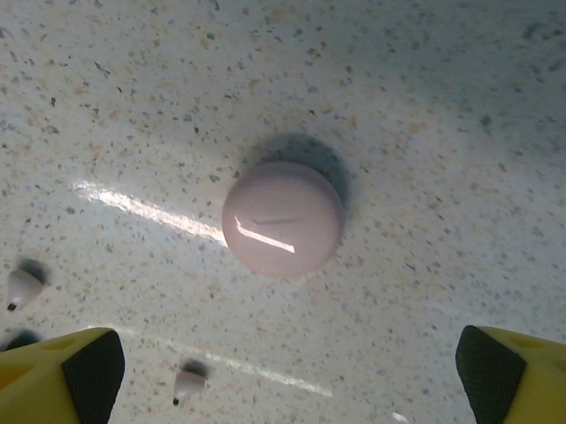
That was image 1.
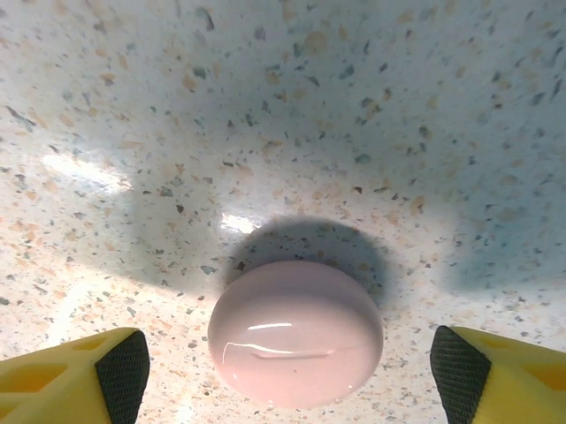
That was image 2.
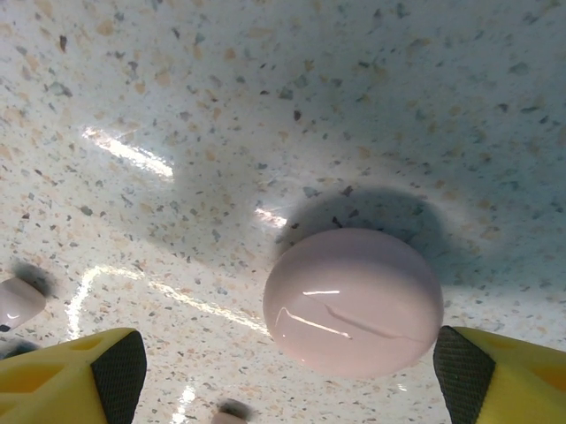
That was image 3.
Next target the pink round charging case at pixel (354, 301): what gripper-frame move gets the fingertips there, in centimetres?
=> right by 1.6 cm, then up by 1.5 cm, then back by 0.0 cm
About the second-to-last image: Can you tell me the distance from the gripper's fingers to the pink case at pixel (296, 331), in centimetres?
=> 0.9 cm
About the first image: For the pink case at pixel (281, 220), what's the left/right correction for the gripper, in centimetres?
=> left by 0.3 cm
